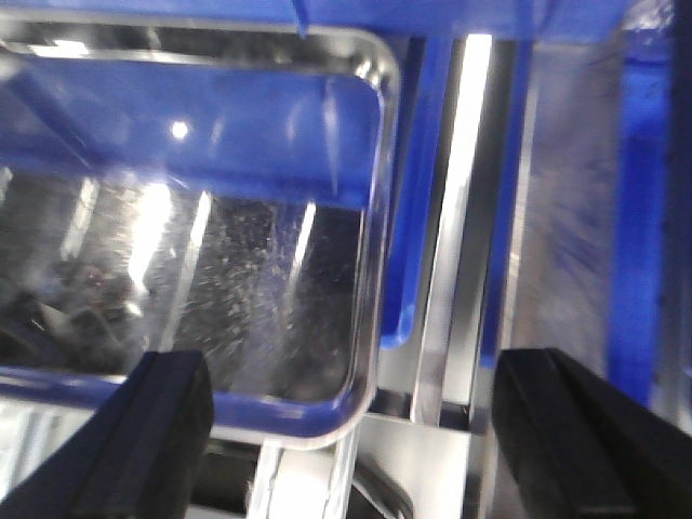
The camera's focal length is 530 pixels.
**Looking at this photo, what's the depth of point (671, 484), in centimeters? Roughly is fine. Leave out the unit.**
7

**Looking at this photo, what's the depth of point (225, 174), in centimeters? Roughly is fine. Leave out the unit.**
27

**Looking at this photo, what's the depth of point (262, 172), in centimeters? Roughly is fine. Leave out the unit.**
27

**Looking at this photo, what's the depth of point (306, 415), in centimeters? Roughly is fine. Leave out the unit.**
22

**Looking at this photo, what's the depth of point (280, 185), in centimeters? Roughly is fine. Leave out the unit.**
27

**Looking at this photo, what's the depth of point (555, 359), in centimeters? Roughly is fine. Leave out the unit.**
11

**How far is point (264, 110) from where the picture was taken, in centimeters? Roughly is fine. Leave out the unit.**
28

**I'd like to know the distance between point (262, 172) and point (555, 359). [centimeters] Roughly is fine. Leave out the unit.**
19

